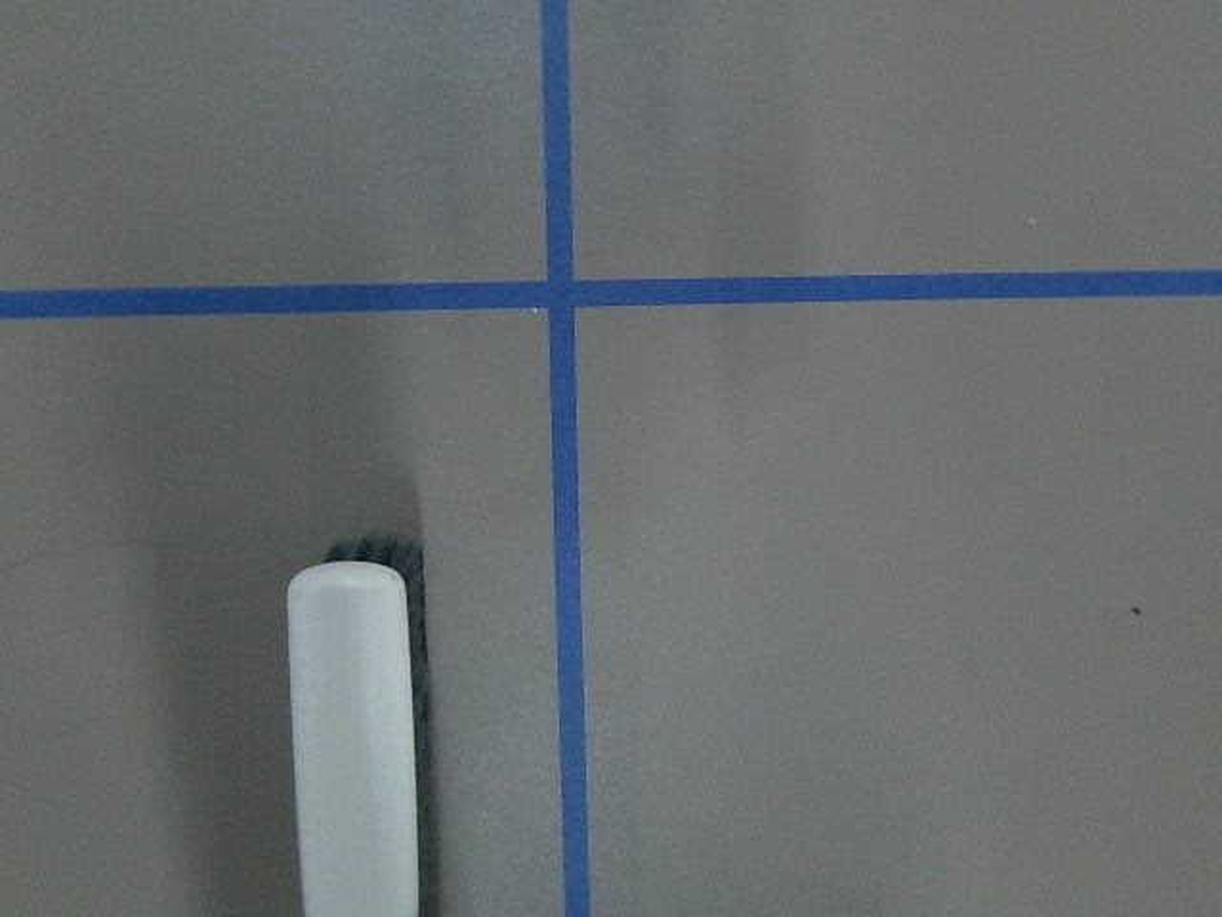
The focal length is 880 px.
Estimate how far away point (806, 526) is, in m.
0.35
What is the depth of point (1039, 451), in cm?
35.2
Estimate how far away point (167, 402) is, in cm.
32.8
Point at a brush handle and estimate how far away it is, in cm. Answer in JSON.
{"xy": [350, 660], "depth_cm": 28.2}
